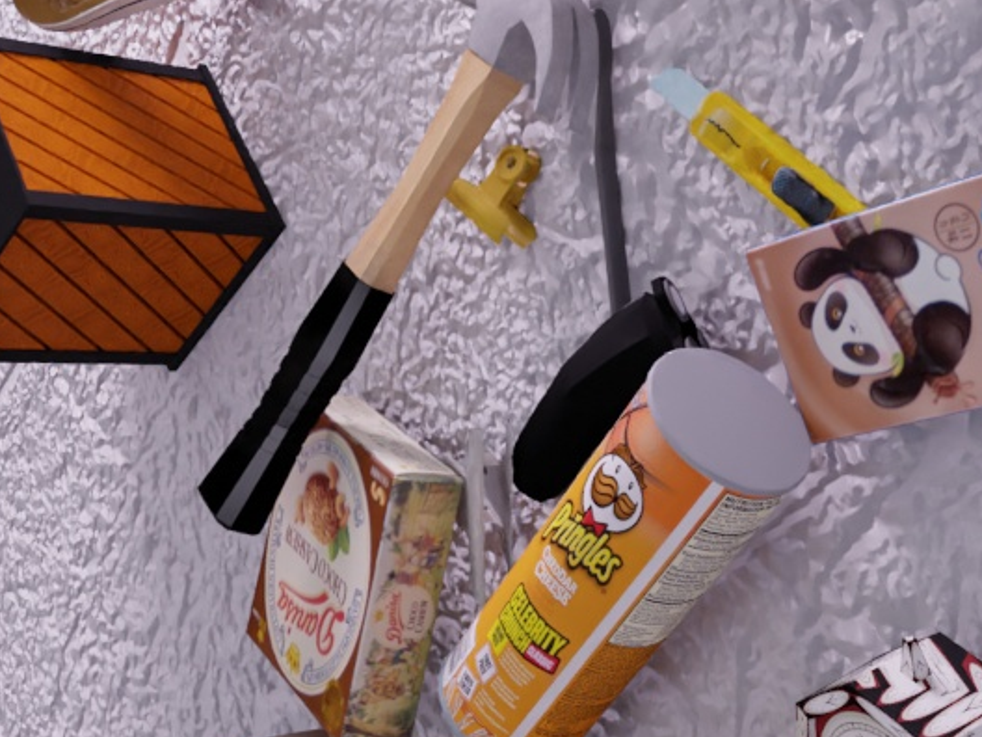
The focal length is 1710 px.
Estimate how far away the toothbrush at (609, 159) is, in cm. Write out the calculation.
Edges: (595, 8), (618, 310)
Physical size parallel to the image plane ≈ 14.8 cm
Size in pixels = √((618 - 595)² + (310 - 8)²) = 303 px
Depth = focal length · physical size / size in pixels = 1710 · 14.8 / 303 = 83.5 cm
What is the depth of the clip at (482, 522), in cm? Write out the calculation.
Edges: (464, 431), (485, 601)
Physical size parallel to the image plane ≈ 8.7 cm
Size in pixels = √((485 - 464)² + (601 - 431)²) = 171 px
Depth = focal length · physical size / size in pixels = 1710 · 8.7 / 171 = 87.0 cm
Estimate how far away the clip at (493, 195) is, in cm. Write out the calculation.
Edges: (517, 143), (517, 246)
Physical size parallel to the image plane ≈ 5.3 cm
Size in pixels = 246 - 143 = 103 px
Depth = focal length · physical size / size in pixels = 1710 · 5.3 / 103 = 88.0 cm
